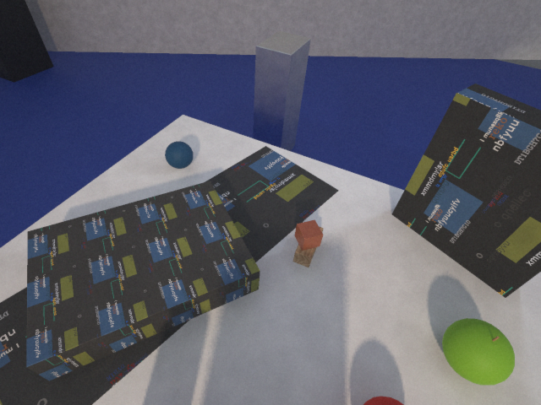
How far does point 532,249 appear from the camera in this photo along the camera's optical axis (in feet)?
1.419

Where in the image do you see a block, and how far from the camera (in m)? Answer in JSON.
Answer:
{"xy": [308, 234], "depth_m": 0.478}

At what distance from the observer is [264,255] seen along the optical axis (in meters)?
0.520

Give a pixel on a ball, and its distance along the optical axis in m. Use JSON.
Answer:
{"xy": [178, 154], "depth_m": 0.616}

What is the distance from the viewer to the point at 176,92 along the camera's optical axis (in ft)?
8.771

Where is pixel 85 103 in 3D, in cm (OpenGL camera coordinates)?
(-146.9, 79.0, -245.5)

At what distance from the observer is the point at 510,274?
1.549 feet

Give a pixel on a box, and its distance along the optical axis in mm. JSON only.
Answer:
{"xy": [482, 188], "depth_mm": 450}

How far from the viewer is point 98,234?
0.456m

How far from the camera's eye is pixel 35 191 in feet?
5.811

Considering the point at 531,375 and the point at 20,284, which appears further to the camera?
the point at 20,284

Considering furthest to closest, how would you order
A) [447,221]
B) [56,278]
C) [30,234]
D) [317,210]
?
[317,210] → [447,221] → [30,234] → [56,278]

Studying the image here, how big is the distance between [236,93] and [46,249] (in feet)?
8.283

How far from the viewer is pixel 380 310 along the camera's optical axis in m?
0.466

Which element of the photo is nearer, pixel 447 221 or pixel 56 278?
pixel 56 278

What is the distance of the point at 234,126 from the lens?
2.375 m

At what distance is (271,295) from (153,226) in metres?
0.210

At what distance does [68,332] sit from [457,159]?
566 millimetres

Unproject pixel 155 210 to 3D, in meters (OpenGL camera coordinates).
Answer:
(-0.184, -0.013, -0.496)

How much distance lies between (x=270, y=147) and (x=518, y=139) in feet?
1.528
